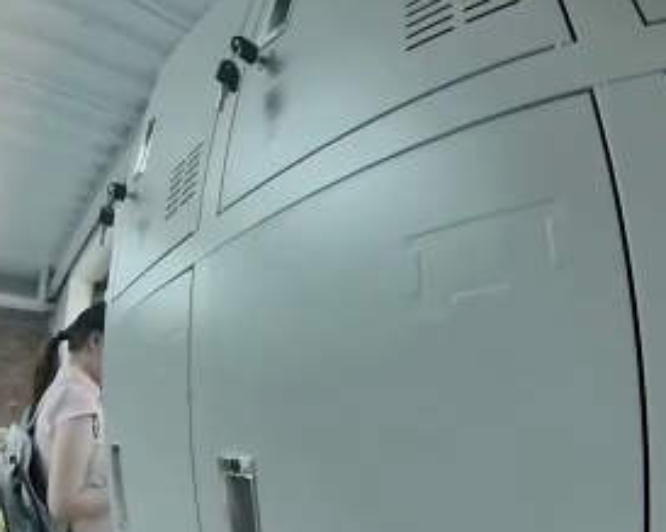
### How far away from the viewer does pixel (x=489, y=88) sit? (Unit: centimeters) A rough figure will do.
It's 16 cm away.

### Quick one: the locker doors seen at (x=407, y=326) or pixel (x=465, y=380), which is farther out from the camera?
The locker doors seen at (x=407, y=326), by depth.

### how far is it pixel (x=465, y=380) to the locker doors seen at (x=407, y=326)
(Unit: centimeters) A rough figure will do.
Close to 4 cm.

### So how far away from us is pixel (x=426, y=195) in this picture? (Unit: centimeters) A rough figure will do.
I'd say 16 cm.

### Which of pixel (x=370, y=521) and pixel (x=657, y=207) is at the front, depth-wise?
Looks like pixel (x=657, y=207).

### Can you tell how far pixel (x=497, y=312) is from the camera? (Unit: centimeters) A rough figure will do.
Roughly 12 cm from the viewpoint.

### I want to know how far pixel (x=426, y=195) is from pixel (x=618, y=487). (Unit: centimeters) A rough figure will do.
Best guess: 14 cm.

### please estimate depth for pixel (x=618, y=487)
(Unit: centimeters) A rough figure will do.
7 cm.

